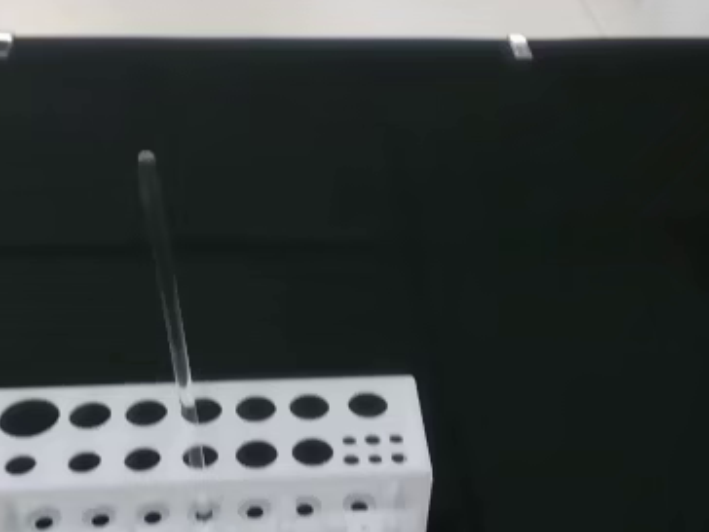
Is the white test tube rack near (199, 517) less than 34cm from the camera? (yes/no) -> no
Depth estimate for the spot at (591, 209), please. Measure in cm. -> 95.3cm from the camera.
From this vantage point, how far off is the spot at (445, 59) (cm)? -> Depth: 114.0cm.
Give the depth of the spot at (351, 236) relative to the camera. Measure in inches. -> Somewhere near 35.7in.
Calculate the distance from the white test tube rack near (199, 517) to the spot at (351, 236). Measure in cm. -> Somewhere around 32.6cm.
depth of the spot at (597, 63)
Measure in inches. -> 45.3in, roughly.
